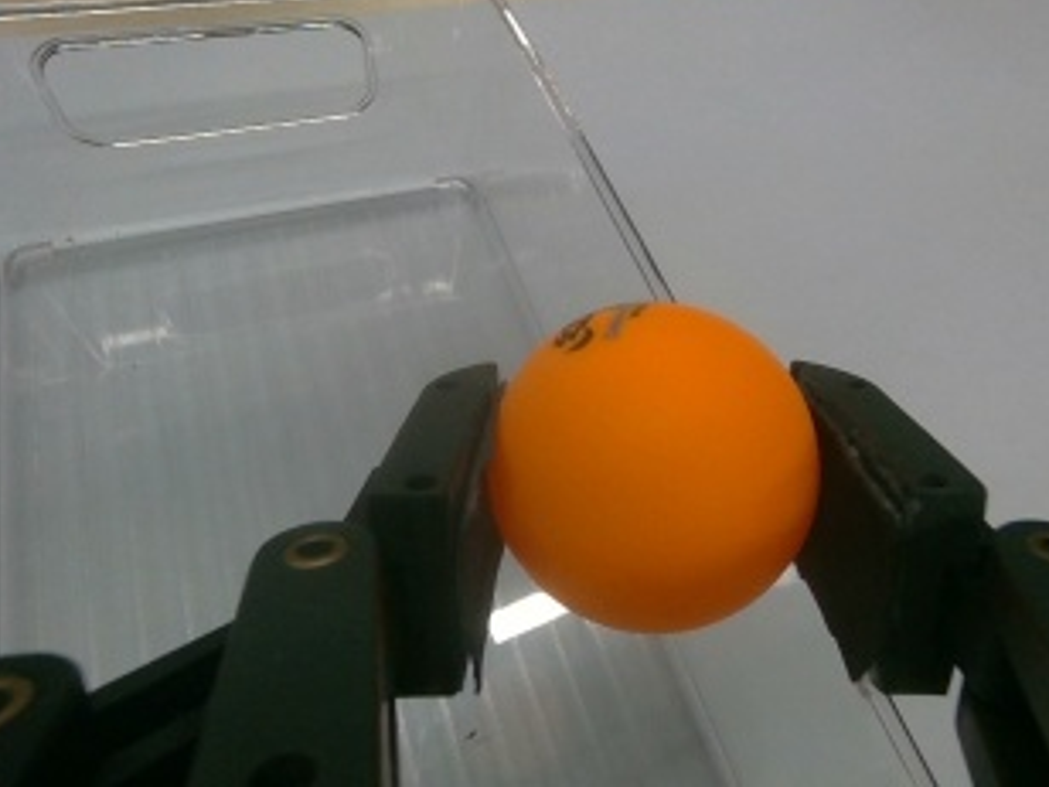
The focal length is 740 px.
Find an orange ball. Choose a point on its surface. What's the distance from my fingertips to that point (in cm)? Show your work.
Where the fingertips would meet: pixel (635, 427), depth ≈ 11.4 cm
Orange ball: pixel (655, 458), depth ≈ 7.0 cm
Ahead = object depth - fingertip depth = 7.0 - 11.4 = -4.4 cm
Right of the fingertips ≈ -0.2 cm
Down from the fingertips ≈ 0.0 cm
Straight-line distance = sqrt(ahead^2 + right^2 + down^2) = sqrt((-4.4)^2 + (-0.2)^2 + 0.0^2) = 4.4 cm
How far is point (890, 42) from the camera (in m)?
0.366
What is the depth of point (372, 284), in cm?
24.5
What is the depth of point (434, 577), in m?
0.068
